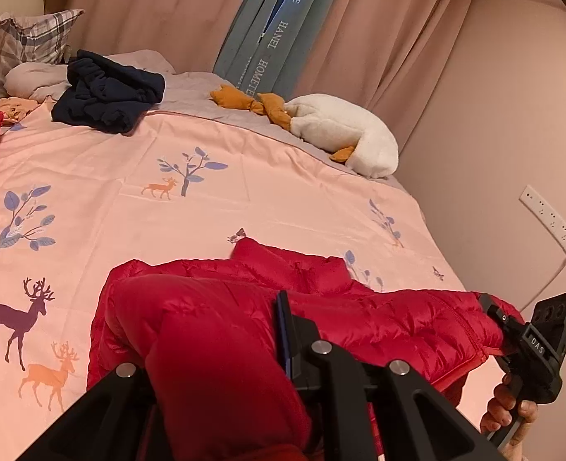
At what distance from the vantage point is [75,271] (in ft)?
0.73

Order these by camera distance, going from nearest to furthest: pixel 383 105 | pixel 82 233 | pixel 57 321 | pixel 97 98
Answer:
pixel 57 321
pixel 82 233
pixel 97 98
pixel 383 105

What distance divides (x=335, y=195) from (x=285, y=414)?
2.312ft

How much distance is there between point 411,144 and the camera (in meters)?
1.50

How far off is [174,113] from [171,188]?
288 millimetres

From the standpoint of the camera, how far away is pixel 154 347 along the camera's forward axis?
0.224ft

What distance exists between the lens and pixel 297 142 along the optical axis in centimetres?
78.5

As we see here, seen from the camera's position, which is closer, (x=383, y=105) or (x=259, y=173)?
(x=259, y=173)

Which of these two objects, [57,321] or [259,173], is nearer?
[57,321]

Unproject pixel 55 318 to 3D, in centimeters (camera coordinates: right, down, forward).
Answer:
(-23.0, 9.0, 17.0)

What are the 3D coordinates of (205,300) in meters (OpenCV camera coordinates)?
(-0.027, 0.025, 0.086)

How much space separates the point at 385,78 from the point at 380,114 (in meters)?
0.24

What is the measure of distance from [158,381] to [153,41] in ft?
4.89

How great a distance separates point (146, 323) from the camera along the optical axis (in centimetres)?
7.7

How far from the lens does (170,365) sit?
62 millimetres

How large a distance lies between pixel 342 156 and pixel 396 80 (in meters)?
0.91

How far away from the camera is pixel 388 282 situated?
1.655ft

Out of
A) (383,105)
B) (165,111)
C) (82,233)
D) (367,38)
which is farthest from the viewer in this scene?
(383,105)

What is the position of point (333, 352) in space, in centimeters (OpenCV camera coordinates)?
(1.7, 4.0, 7.6)

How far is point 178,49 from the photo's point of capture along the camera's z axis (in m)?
1.00

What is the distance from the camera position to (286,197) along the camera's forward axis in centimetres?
59.9

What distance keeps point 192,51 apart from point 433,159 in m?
1.50

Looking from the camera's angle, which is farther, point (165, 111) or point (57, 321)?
point (165, 111)
